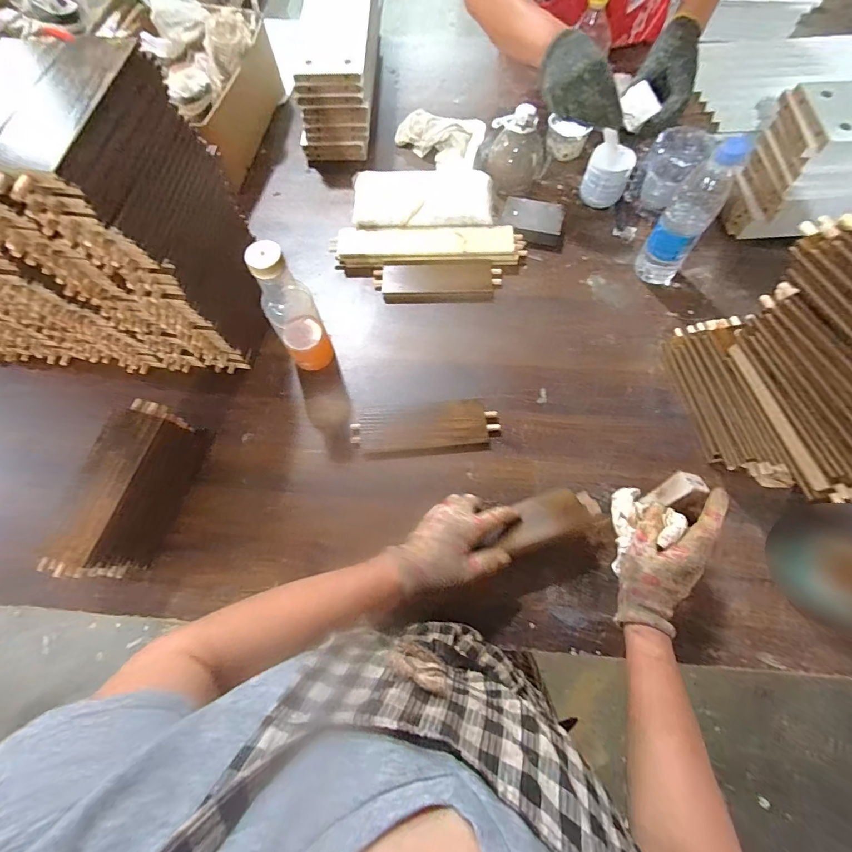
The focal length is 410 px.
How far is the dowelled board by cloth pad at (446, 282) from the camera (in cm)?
67.4
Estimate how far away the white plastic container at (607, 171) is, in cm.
70.9
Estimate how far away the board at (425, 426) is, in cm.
59.1
